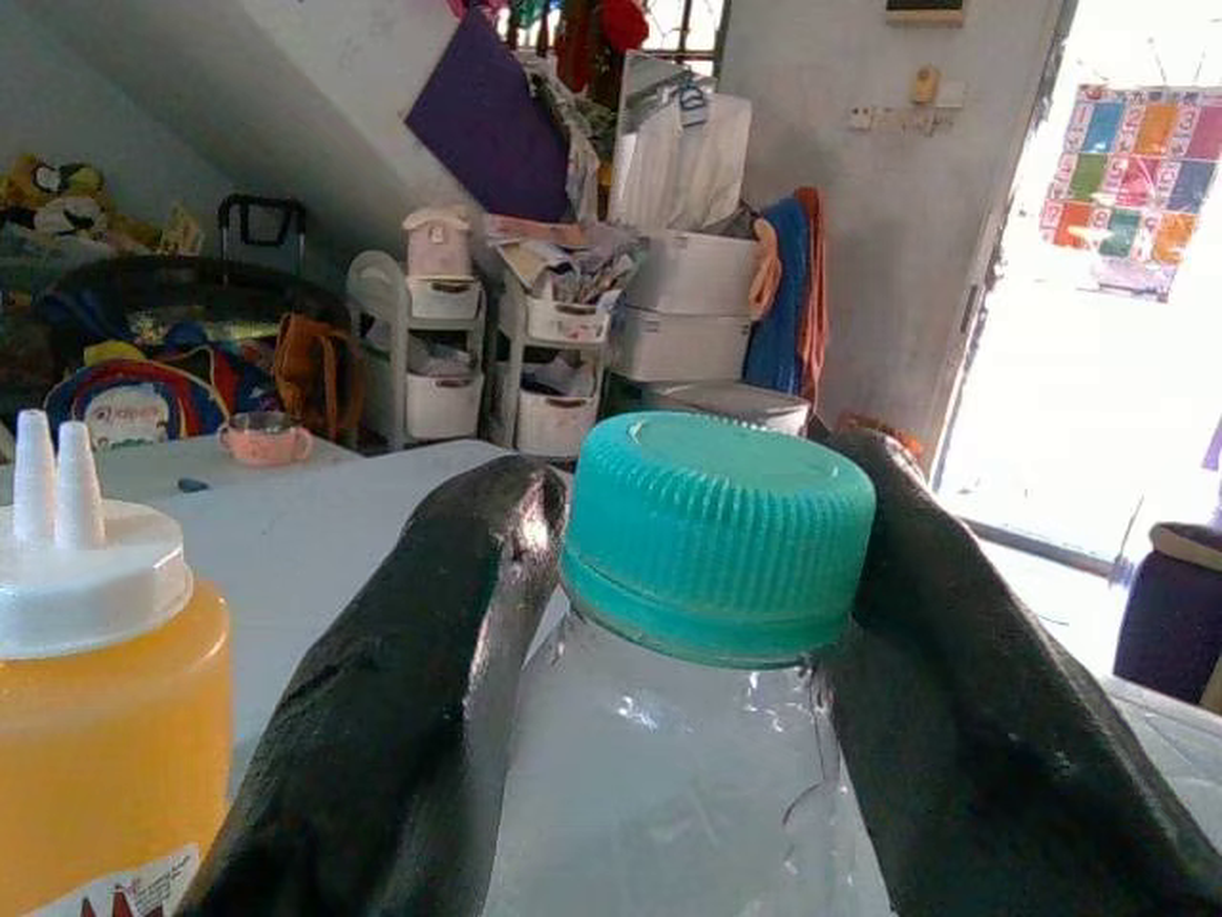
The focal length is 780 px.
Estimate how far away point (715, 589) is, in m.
0.068
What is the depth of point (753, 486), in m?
0.069
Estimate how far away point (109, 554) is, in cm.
13.3
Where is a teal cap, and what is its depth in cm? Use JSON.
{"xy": [720, 528], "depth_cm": 6.7}
